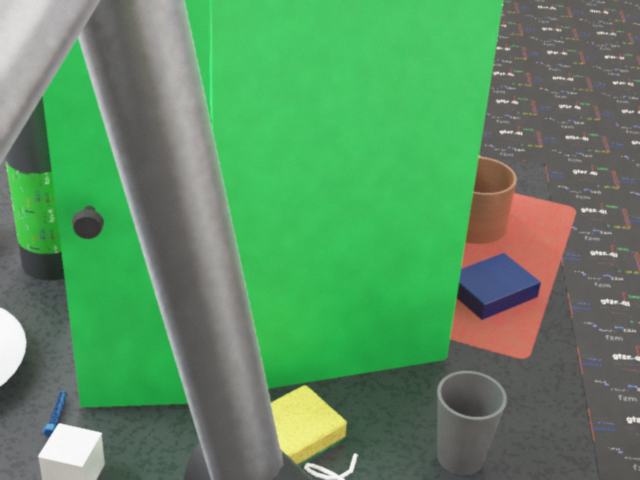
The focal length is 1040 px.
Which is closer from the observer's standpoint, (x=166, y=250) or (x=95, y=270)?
(x=166, y=250)

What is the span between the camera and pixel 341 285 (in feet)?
3.45

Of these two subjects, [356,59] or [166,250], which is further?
[356,59]

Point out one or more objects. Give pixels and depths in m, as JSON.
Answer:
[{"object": "cup", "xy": [466, 432], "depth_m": 0.978}, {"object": "cube", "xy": [72, 455], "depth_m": 0.963}]

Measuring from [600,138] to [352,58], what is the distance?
2.62 m

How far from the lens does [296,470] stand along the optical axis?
2.728 ft

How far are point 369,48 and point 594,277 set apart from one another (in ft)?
6.55

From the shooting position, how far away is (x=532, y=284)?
123.7 cm

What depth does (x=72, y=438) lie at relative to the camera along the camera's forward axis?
980 mm

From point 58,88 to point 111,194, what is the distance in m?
0.11

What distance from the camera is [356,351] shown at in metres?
1.11

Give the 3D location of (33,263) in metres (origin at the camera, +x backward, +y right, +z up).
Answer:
(-1.229, -0.338, -0.028)

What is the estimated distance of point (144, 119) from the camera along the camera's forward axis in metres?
0.57

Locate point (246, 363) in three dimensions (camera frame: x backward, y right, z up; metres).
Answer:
(-0.722, -0.051, -0.085)

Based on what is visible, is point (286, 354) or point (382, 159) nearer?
point (382, 159)

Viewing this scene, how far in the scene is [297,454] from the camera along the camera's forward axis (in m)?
1.01

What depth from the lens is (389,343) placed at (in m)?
1.12

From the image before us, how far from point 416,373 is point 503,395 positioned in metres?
0.16
